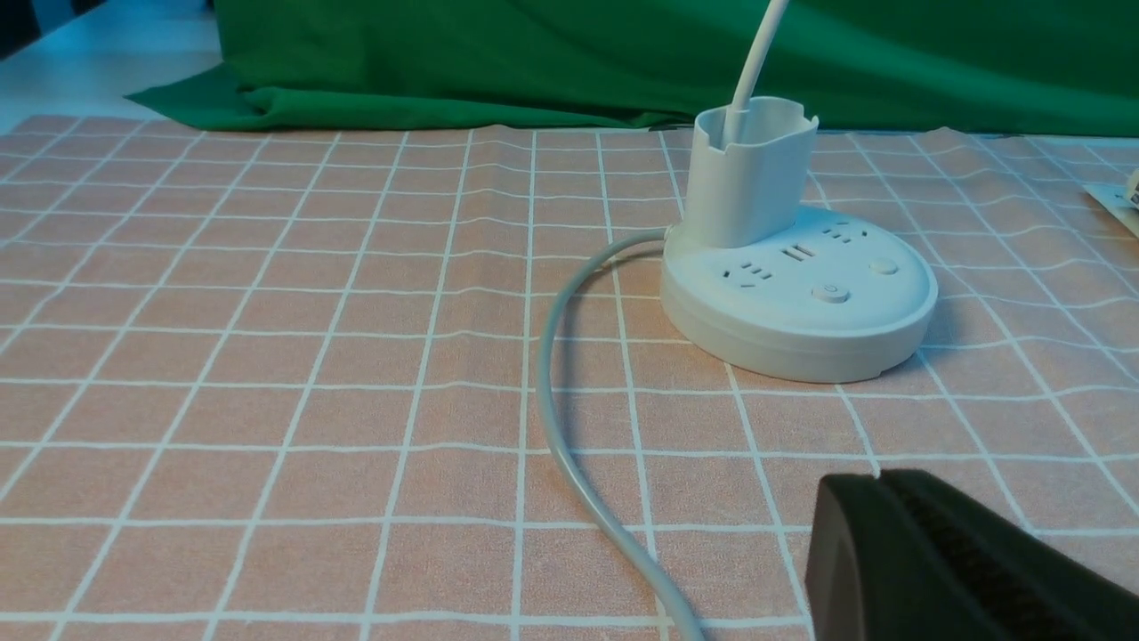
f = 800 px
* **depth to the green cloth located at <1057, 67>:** 62 cm
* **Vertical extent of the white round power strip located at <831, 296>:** 3 cm
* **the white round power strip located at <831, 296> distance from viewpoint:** 37 cm
